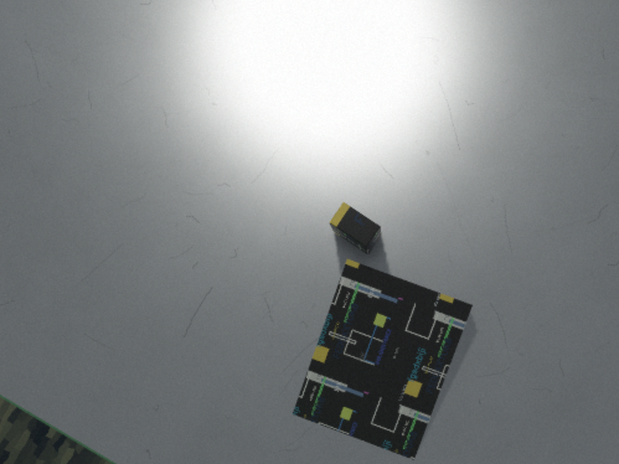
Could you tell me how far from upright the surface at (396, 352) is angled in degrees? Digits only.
75
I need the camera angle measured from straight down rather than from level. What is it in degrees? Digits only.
8
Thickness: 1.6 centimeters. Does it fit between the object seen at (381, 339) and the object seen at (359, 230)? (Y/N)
N
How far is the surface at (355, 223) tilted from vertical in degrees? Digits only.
90
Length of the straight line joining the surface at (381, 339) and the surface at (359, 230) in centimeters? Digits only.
8.4
